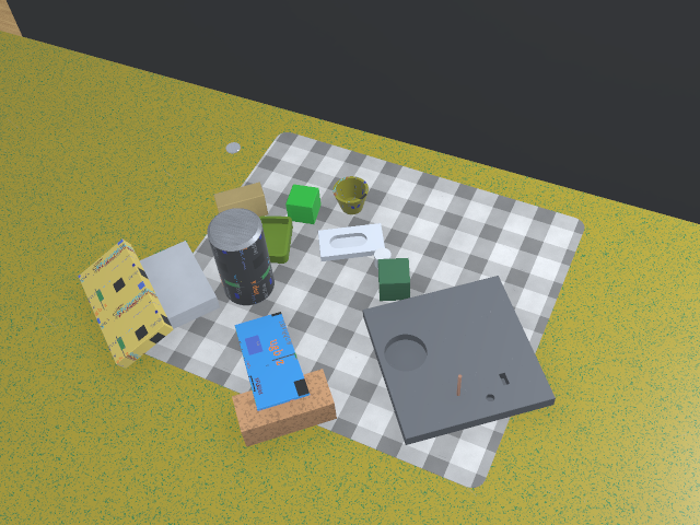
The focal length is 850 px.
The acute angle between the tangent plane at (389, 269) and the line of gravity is 90 deg.
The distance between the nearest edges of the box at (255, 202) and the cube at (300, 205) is 3.1 cm.
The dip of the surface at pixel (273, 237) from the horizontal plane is 0 deg.
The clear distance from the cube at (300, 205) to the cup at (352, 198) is 1.9 cm.
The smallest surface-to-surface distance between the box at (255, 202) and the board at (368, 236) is 8.0 cm.
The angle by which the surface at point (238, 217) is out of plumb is 90 deg.
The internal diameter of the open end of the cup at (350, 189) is 4.1 cm.
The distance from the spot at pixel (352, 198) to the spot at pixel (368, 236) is 7.7 cm.
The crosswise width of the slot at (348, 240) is 2.3 cm.
